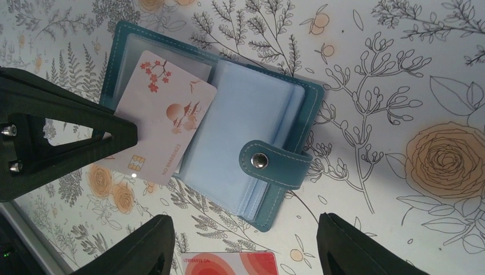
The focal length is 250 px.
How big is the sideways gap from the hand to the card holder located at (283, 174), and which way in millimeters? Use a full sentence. To line the gripper up with the card holder located at (283, 174), it needs to move 20 mm right.
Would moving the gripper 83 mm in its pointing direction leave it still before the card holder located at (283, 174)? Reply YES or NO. NO
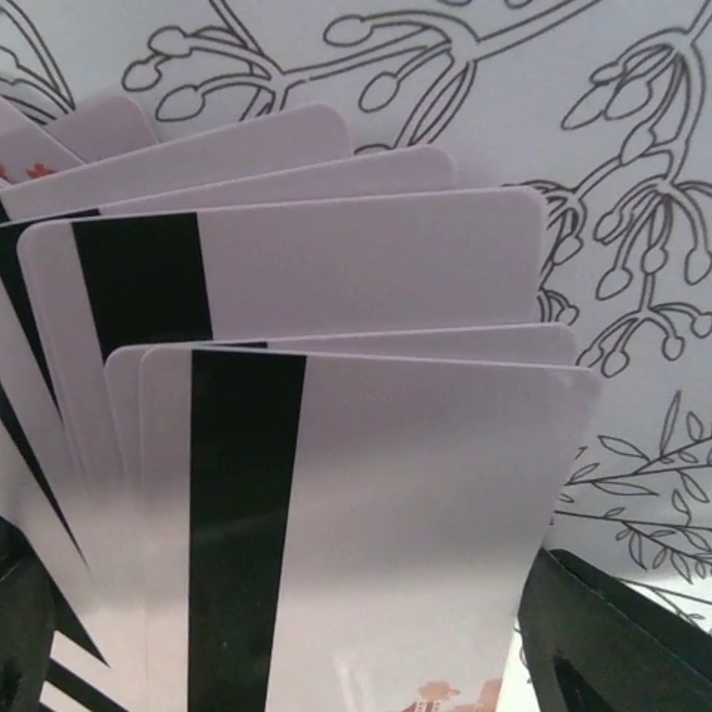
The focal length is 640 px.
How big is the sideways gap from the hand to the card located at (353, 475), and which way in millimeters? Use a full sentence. To line the gripper up with the card located at (353, 475), it needs to move 7 mm right.
